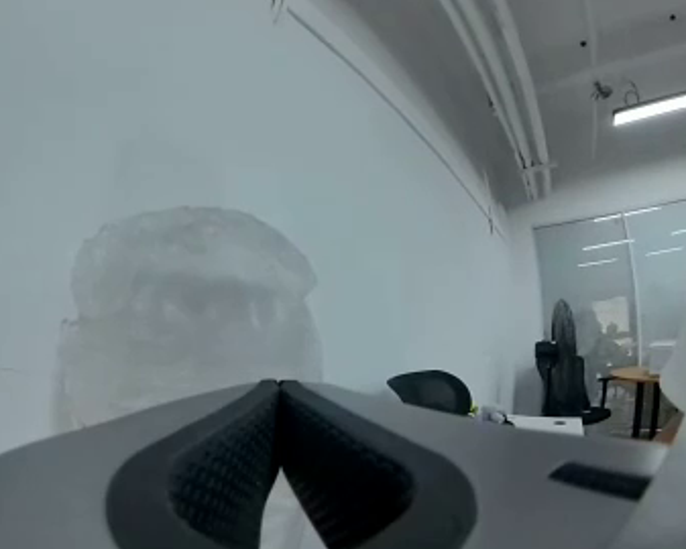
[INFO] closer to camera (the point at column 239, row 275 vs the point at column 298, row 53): the point at column 239, row 275
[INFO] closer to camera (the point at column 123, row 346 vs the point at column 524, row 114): the point at column 123, row 346
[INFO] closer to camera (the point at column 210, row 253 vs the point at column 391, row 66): the point at column 210, row 253
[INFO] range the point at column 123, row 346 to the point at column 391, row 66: 1.584 m
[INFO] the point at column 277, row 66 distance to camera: 0.643 m
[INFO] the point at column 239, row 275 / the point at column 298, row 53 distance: 0.776 m
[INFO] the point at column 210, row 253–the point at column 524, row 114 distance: 2.656 m
